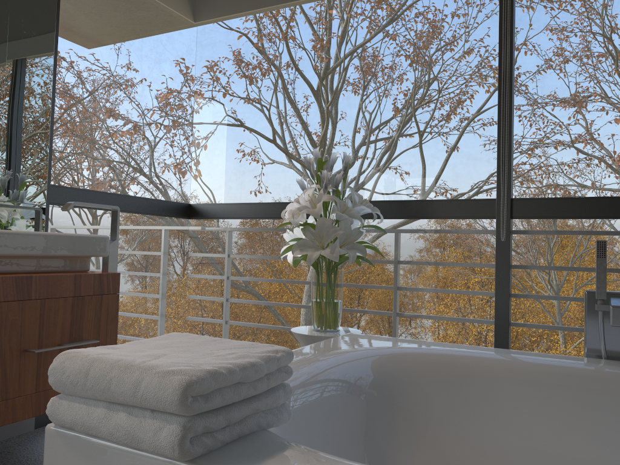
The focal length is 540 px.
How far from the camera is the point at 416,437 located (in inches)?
63.7

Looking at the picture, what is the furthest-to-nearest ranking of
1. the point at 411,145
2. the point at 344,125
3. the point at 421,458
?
1. the point at 344,125
2. the point at 411,145
3. the point at 421,458

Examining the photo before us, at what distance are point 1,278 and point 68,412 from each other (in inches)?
40.6

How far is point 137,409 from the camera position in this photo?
83cm

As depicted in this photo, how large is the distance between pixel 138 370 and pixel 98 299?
1.35 metres

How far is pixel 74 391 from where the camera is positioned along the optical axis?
88 centimetres

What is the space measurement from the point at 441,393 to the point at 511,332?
2018 inches

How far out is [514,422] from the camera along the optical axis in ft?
5.22

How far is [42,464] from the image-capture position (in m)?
1.98

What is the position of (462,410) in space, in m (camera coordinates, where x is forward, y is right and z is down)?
(1.65, 0.47, 0.56)

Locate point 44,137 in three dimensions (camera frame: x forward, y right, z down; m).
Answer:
(2.36, -1.17, -0.39)

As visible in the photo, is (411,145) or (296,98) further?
(296,98)

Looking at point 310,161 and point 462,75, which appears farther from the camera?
point 462,75

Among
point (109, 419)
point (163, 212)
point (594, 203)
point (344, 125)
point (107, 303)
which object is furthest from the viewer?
point (344, 125)

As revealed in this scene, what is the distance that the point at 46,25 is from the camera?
237 cm

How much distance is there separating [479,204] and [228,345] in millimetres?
1756

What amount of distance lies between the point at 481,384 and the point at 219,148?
463 cm

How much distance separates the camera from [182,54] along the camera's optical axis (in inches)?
231

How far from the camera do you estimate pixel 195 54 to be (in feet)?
19.9

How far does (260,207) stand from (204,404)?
7.42ft

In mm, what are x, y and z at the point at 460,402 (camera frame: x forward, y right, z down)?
(1662, 466, 544)

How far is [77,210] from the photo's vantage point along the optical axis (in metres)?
4.68

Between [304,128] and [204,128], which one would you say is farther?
[304,128]
